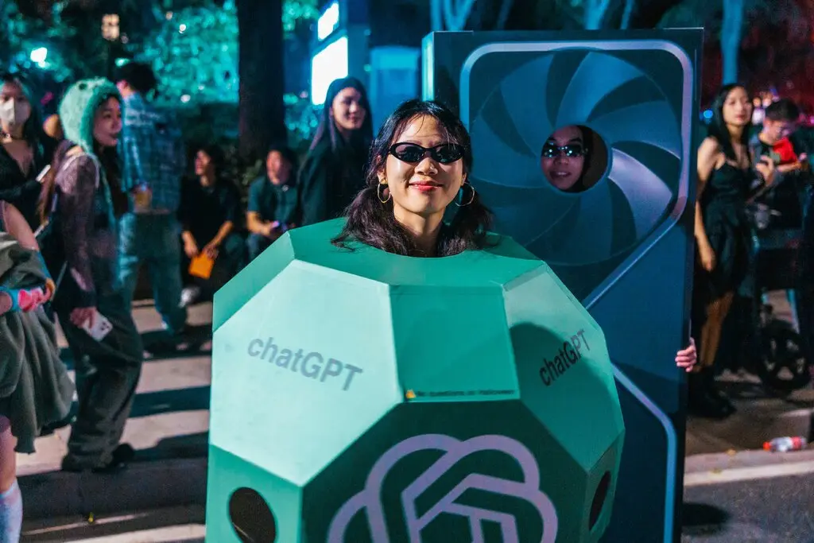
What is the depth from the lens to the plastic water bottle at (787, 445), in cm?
479.3
